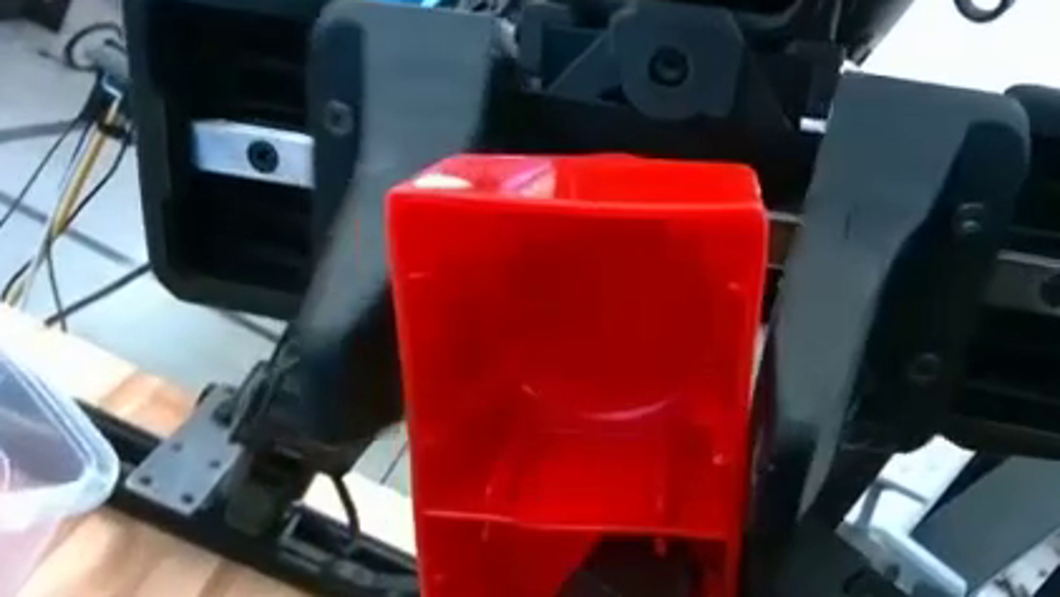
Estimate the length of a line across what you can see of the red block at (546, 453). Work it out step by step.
True size ≈ 3.4 cm
Edge pixels: (411, 443), (745, 468)
Size in the image = √((745 - 411)² + (468 - 443)²) = 335 px
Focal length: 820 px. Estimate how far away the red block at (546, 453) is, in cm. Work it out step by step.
Distance = focal length · true size / size in the image = 820 · 3.4 / 335 = 8.3 cm
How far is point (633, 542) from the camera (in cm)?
8.1
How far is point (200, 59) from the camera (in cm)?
14.7
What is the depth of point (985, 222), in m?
0.118
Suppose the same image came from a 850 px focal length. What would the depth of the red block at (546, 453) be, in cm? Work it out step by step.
Distance = focal length · true size / size in the image = 850 · 3.4 / 335 = 8.6 cm
